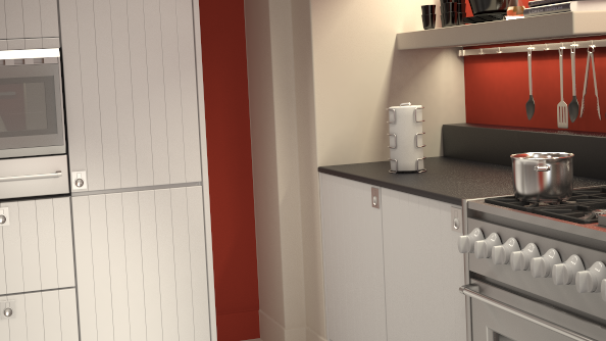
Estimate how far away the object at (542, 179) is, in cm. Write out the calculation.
Opposite edges: (513, 176), (573, 176)
Actual span ≈ 19.9 cm
Span in the image = 573 − 513 = 60 px
Focal length ≈ 900 px
Depth = focal length × actual span ÷ span in the image = 900 × 19.9 ÷ 60 = 298.5 cm
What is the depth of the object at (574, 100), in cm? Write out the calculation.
Opposite edges: (574, 44), (574, 121)
Actual span ≈ 31.9 cm
Span in the image = 121 − 44 = 77 px
Depth = focal length × actual span ÷ span in the image = 900 × 31.9 ÷ 77 = 372.9 cm
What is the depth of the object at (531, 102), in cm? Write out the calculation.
Opposite edges: (559, 46), (558, 128)
Actual span ≈ 35.7 cm
Span in the image = √((559 − 558)² + (128 − 46)²) = 82 px
Depth = focal length × actual span ÷ span in the image = 900 × 35.7 ÷ 82 = 391.8 cm
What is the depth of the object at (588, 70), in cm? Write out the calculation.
Opposite edges: (591, 44), (599, 120)
Actual span ≈ 30.8 cm
Span in the image = √((599 − 591)² + (120 − 44)²) = 76 px
Depth = focal length × actual span ÷ span in the image = 900 × 30.8 ÷ 76 = 364.7 cm
